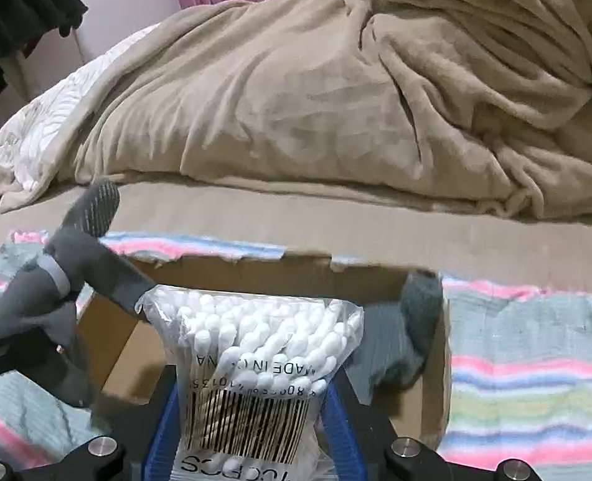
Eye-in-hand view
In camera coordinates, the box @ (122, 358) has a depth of 29.2 centimeters.
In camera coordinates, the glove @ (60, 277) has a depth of 17.5 centimeters.
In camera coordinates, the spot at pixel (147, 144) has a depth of 53.8 centimeters.
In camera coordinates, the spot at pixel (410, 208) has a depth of 45.7 centimeters.
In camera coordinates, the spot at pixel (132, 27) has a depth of 214.6 centimeters.
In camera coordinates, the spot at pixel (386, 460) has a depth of 7.2 centimeters.
